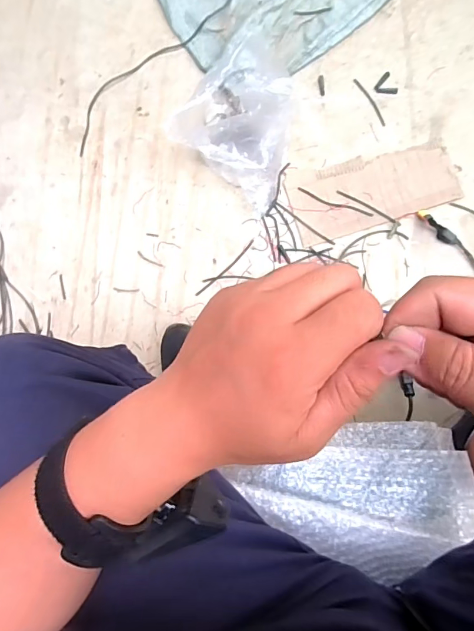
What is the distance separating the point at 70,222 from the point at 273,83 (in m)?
0.47

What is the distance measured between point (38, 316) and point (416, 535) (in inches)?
29.35

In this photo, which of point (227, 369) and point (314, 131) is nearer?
point (227, 369)

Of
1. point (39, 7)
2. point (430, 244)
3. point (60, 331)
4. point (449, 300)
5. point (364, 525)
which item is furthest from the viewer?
point (39, 7)

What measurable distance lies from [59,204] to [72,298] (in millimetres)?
199

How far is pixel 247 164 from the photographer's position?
0.67 meters

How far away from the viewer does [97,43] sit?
2.917 ft

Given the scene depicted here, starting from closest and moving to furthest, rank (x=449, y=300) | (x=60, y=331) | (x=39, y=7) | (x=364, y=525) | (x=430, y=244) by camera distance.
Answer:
(x=449, y=300)
(x=364, y=525)
(x=430, y=244)
(x=60, y=331)
(x=39, y=7)

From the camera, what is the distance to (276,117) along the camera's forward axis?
679 mm

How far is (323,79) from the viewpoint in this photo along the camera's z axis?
2.645 ft

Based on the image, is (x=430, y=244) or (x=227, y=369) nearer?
(x=227, y=369)

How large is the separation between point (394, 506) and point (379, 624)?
175mm

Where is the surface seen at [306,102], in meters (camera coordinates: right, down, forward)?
(0.137, -0.422, 0.809)

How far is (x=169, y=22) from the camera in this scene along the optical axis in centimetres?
86.6

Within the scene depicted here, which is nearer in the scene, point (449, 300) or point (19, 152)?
point (449, 300)

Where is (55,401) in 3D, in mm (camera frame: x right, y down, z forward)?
(-128, 61, 289)

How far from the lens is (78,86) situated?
882 mm

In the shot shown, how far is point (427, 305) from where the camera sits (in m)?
0.17

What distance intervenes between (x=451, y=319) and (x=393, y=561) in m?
0.41

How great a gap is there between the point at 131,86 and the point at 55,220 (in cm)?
32.8

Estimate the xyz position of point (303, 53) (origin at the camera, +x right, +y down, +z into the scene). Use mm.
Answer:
(130, -514, 800)

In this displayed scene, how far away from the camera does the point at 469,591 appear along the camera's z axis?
34.0 cm

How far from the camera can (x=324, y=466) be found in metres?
0.51
